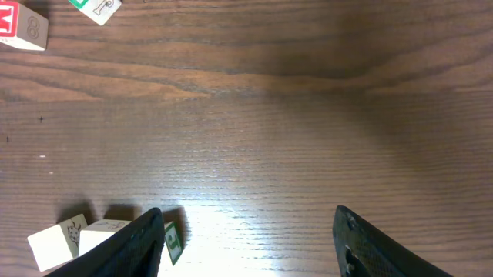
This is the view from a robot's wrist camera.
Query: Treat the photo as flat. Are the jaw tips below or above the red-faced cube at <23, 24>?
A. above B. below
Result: B
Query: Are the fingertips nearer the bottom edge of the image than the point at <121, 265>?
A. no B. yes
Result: A
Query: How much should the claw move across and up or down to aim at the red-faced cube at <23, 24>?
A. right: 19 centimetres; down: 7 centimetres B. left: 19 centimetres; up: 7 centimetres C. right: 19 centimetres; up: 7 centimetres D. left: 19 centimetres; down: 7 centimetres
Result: B
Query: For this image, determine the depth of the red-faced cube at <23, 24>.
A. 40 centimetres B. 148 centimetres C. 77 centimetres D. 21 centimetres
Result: D
